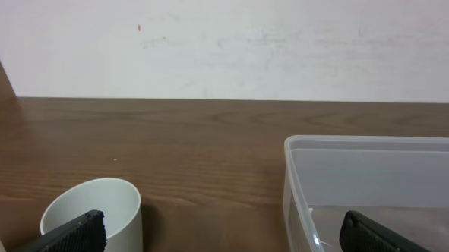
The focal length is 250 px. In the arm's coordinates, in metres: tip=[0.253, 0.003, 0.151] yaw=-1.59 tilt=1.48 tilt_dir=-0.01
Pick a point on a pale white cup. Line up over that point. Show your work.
Pale white cup: at (109, 196)
Spot straight below the gripper: below the image
Error right in the image: about -0.110 m
Error up in the image: about 0.117 m
Image right, in the arm's axes = (cos(yaw), sin(yaw)) = (cos(-1.59), sin(-1.59)) = (-0.019, -1.000)
Image up, in the arm's axes = (-sin(yaw), cos(yaw)) = (1.000, -0.019)
Move = error right * image right + error up * image up = -0.110 * (-0.019, -1.000) + 0.117 * (1.000, -0.019) = (0.119, 0.108) m
Target = tip + move = (0.253, 0.003) + (0.119, 0.108) = (0.372, 0.111) m
Length of the move = sqrt(0.119^2 + 0.108^2) = 0.161 m
Already lined up (within 0.02 m)? 0.161 >= 0.02, so no
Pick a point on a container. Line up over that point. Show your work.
Container: at (386, 177)
Spot straight below the gripper: below the image
Error right in the image: about 0.206 m
Error up in the image: about 0.169 m
Image right, in the arm's axes = (cos(yaw), sin(yaw)) = (cos(-1.59), sin(-1.59)) = (-0.019, -1.000)
Image up, in the arm's axes = (-sin(yaw), cos(yaw)) = (1.000, -0.019)
Move = error right * image right + error up * image up = 0.206 * (-0.019, -1.000) + 0.169 * (1.000, -0.019) = (0.165, -0.209) m
Target = tip + move = (0.253, 0.003) + (0.165, -0.209) = (0.418, -0.206) m
Length of the move = sqrt(0.165^2 + (-0.209)^2) = 0.266 m
Already lined up (within 0.02 m)? 0.266 >= 0.02, so no
